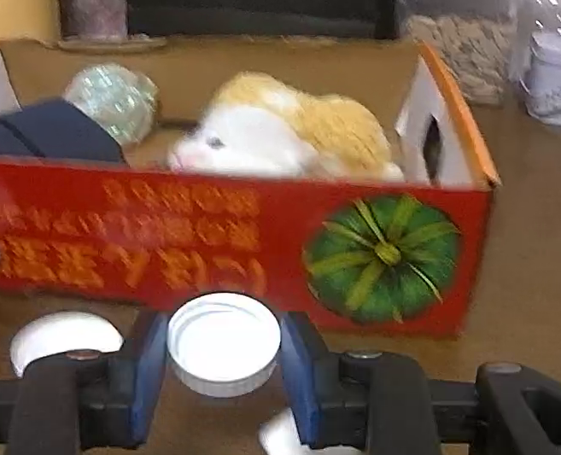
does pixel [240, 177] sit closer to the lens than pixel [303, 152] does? Yep.
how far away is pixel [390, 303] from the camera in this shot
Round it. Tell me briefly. About 25 centimeters.
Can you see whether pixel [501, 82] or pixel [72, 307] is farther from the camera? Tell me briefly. pixel [501, 82]
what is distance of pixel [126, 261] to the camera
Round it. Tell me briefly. Estimated at 25 centimeters.
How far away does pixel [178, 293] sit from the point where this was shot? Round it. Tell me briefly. Approximately 26 centimeters.
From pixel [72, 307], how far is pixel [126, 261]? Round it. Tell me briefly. Looks like 4 centimeters.
